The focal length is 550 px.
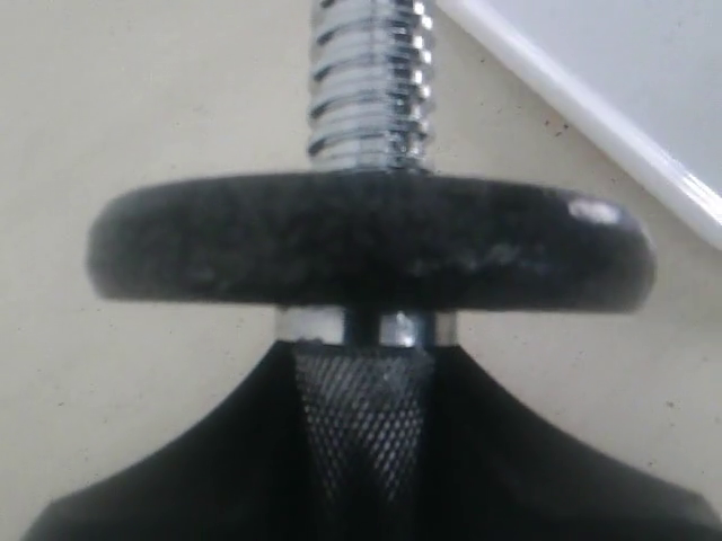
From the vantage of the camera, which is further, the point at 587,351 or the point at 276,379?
the point at 587,351

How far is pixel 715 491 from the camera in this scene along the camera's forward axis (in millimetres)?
152

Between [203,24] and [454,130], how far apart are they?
126mm

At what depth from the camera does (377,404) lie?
3.55 inches

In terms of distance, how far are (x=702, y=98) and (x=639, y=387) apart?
108 millimetres

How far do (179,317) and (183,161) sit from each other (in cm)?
6.5

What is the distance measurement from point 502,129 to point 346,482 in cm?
14.9

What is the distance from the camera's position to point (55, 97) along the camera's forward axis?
247 millimetres

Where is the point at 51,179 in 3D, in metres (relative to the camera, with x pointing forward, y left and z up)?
(0.229, 0.126, 0.027)

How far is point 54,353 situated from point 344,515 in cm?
14.8

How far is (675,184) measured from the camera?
18.9 cm

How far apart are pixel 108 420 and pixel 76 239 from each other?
73mm

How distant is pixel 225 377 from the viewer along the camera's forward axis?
7.23 inches

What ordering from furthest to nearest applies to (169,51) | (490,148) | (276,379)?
1. (169,51)
2. (490,148)
3. (276,379)

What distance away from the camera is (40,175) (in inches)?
9.10

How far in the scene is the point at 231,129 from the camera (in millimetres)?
224

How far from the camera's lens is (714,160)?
0.191m

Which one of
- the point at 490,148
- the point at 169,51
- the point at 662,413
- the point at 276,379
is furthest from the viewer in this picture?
the point at 169,51

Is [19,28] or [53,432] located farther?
[19,28]

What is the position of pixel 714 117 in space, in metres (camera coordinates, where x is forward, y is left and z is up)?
(0.197, -0.125, 0.045)

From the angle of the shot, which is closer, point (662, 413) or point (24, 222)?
point (662, 413)

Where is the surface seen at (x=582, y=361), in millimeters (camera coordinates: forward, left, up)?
(170, -68, -35)

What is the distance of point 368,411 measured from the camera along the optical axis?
90 mm
